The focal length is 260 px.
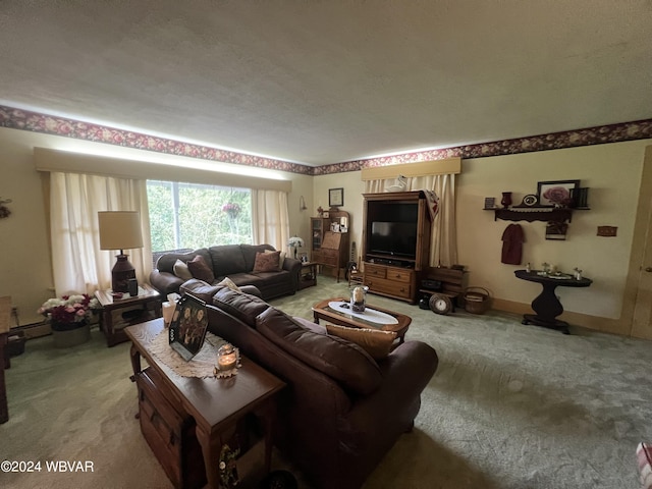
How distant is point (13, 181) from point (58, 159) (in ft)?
1.53

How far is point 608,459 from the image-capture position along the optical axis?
151 cm

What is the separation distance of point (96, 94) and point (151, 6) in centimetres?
156

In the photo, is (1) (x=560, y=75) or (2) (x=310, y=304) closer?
(1) (x=560, y=75)

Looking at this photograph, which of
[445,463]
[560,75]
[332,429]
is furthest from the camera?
[560,75]

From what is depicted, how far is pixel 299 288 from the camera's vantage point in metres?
4.74

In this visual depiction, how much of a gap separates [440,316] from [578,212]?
2.18 meters

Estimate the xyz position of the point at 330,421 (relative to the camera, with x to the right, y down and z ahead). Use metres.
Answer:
(0.02, 0.76, 1.11)

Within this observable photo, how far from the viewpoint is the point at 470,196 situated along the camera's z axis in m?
4.02

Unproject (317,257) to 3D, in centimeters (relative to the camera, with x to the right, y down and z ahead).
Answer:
(-19, 28, 571)

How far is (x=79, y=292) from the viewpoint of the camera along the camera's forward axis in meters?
3.12

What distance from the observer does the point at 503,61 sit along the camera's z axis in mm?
1755

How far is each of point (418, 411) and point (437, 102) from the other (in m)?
2.58

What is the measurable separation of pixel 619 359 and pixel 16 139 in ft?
21.7

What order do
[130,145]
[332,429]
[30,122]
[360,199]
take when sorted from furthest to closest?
[360,199] > [130,145] > [30,122] > [332,429]

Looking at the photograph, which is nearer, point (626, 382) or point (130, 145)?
point (626, 382)

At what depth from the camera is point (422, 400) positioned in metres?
2.00

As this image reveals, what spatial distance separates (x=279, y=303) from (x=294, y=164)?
3025 millimetres

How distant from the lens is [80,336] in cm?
274

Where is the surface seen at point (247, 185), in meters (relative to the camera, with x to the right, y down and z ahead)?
(-1.43, -1.06, 4.64)

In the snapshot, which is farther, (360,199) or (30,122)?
(360,199)

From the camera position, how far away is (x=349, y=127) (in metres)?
3.16

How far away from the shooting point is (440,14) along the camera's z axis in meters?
1.34
